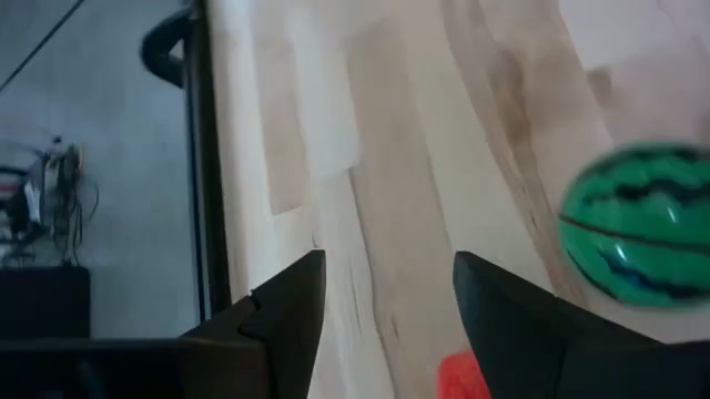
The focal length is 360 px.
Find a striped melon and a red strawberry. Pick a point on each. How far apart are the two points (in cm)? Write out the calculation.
Striped melon: at (637, 239), depth ≈ 12.2 cm
Red strawberry: at (466, 376), depth ≈ 16.1 cm
Difference across the image ≈ 8.1 cm
Depth difference = 16.1 - 12.2 = 3.9 cm
Straight-line distance = sqrt(difference across the image^2 + depth difference^2) = sqrt(8.1^2 + 3.9^2) = 9.0 cm
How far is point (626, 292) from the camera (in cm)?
12.7
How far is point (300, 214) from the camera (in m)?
0.26
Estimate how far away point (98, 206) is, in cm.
225.3
